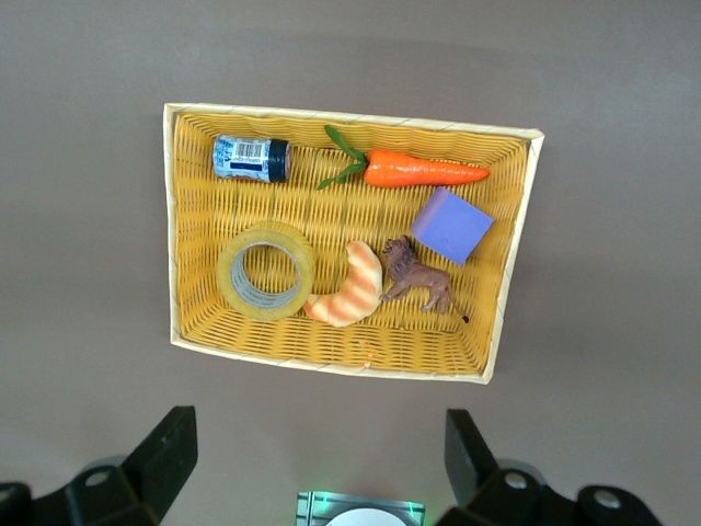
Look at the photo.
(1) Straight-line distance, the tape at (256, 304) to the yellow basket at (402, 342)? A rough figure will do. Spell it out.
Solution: Seven inches.
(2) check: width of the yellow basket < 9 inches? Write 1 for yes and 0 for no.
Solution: 0
